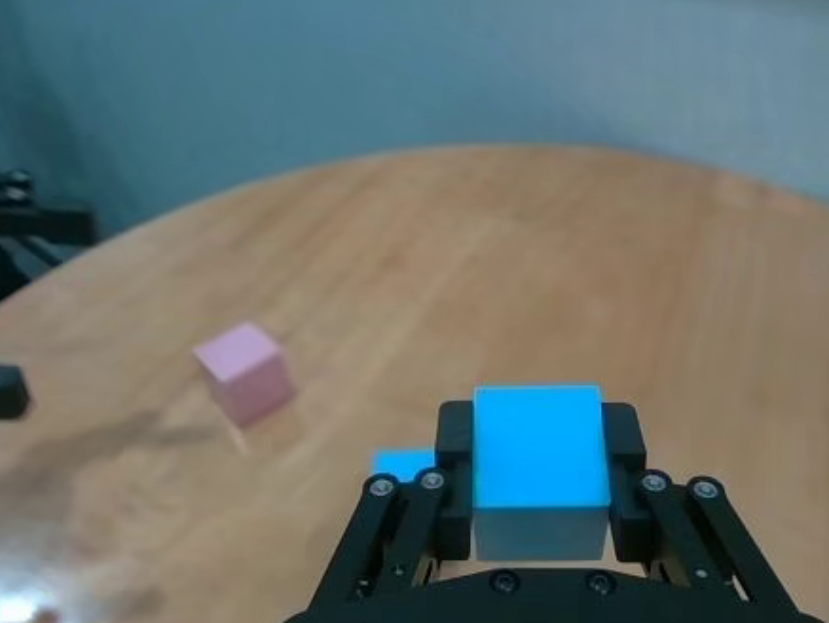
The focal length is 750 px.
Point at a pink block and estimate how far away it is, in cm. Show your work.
Position in the image: (245, 363)
Edge pixels: (226, 332), (267, 414)
Apparent span = sqrt((267 - 226)^2 + (414 - 332)^2) = 92 px
True span ≈ 4.3 cm
Distance = focal length * true span / apparent span = 750 * 4.3 / 92 = 35.1 cm
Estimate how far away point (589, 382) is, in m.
0.360
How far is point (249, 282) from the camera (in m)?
0.441
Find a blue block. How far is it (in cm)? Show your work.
Position in the image: (539, 443)
Edge pixels: (473, 472), (606, 472)
Apparent span = 606 - 473 = 133 px
True span ≈ 2.6 cm
Distance = focal length * true span / apparent span = 750 * 2.6 / 133 = 14.7 cm
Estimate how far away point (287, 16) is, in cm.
74.6
